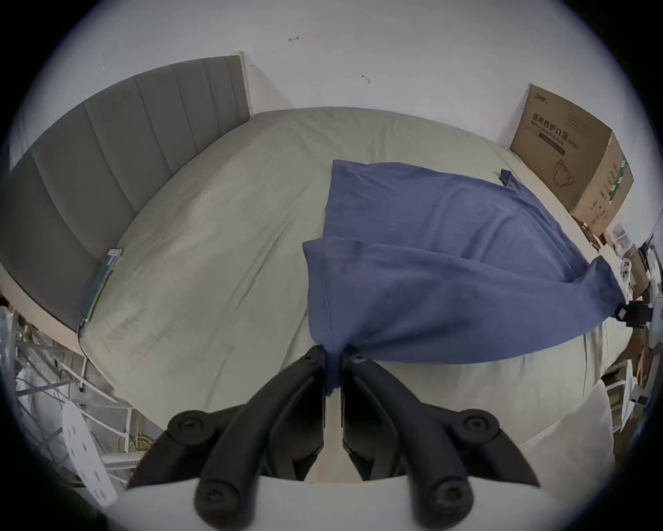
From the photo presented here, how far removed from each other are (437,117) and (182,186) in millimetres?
1134

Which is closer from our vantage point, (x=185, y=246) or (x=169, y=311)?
(x=169, y=311)

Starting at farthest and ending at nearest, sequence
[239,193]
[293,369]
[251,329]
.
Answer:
[239,193]
[251,329]
[293,369]

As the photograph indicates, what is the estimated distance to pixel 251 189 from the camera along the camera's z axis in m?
0.317

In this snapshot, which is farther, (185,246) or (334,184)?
(334,184)

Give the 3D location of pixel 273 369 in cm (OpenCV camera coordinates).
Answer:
(-5.2, 9.2, 15.5)

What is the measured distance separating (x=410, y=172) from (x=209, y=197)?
0.392 metres

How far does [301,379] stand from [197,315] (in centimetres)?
17.6

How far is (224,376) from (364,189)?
1.047 ft

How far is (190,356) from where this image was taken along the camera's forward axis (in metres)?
0.156

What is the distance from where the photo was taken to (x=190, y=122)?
40.6 centimetres

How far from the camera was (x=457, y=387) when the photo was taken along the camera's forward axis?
5.52 inches

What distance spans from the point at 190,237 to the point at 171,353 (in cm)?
17.8

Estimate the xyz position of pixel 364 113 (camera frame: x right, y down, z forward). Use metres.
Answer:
(0.140, -0.653, 0.669)

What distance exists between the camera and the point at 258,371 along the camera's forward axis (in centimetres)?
15.4

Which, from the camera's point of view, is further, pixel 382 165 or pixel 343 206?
pixel 382 165

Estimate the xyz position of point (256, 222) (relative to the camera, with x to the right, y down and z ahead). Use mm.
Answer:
(-109, -63, 264)

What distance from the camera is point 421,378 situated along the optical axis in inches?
5.87

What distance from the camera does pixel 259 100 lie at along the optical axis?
73.7 cm

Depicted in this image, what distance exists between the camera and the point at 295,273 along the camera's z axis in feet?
0.703

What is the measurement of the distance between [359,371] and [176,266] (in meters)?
0.277

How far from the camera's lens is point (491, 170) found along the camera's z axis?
41.8cm

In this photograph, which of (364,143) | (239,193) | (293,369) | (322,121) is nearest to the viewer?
(293,369)
